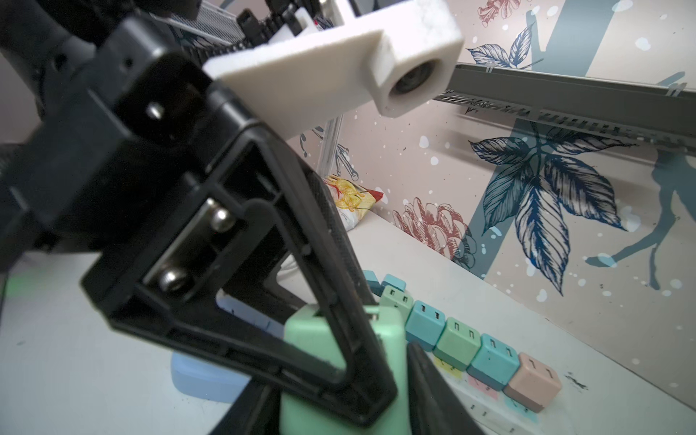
**Question:** how much further forward from fingertips to the long power strip
Measure in cm. Roughly is fine.
**Answer:** 9

**Question:** How far should the fingers shift up or down, in the wrist frame, to be in line with the long power strip? Measure in cm. Roughly is fine.
**Answer:** 22 down

**Question:** How far does the long power strip sit to either side of the jaws? Measure in cm. Roughly is fine.
**Answer:** 17 right

